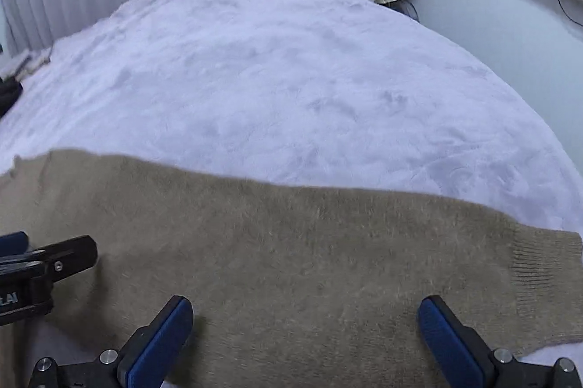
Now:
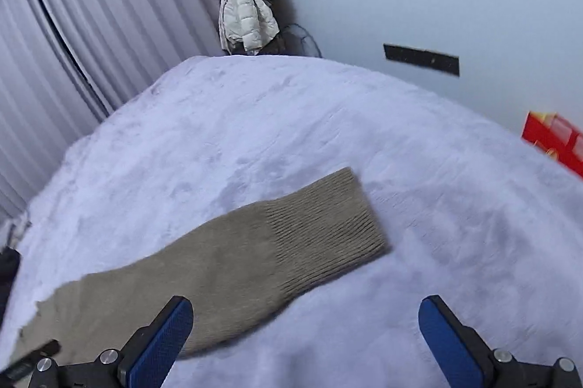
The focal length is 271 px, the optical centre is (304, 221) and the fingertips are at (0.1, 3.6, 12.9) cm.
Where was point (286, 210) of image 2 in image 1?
[533, 245]
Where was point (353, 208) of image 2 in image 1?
[582, 283]
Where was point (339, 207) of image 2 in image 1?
[573, 274]
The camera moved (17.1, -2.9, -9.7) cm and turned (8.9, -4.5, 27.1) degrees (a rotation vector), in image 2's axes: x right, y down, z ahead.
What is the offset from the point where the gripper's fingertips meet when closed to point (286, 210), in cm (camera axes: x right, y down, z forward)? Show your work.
In image 1: (533, 245)
Lens distortion: too large to triangulate
Depth ~ 21.3 cm
Right of the camera = (x - centre x) * depth / focal length = (286 - 304) * 21.3 / 271 = -1.4 cm
Down from the camera = (y - centre y) * depth / focal length = (210 - 221) * 21.3 / 271 = -0.9 cm
Offset = (right, down, depth) - fingertips = (-1.4, -0.9, 21.3) - (0.1, 3.6, 12.9) = (-1.5, -4.5, 8.4) cm
If I closed now, would that point be between the fingertips? no
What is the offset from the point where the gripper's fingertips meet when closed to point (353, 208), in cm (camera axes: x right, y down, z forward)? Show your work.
In image 1: (582, 283)
Lens distortion: too large to triangulate
Depth ~ 19.5 cm
Right of the camera = (x - centre x) * depth / focal length = (353 - 304) * 19.5 / 271 = 3.5 cm
Down from the camera = (y - centre y) * depth / focal length = (208 - 221) * 19.5 / 271 = -0.9 cm
Offset = (right, down, depth) - fingertips = (3.5, -0.9, 19.5) - (0.1, 3.6, 12.9) = (3.4, -4.5, 6.6) cm
If I closed now, would that point be between the fingertips? no
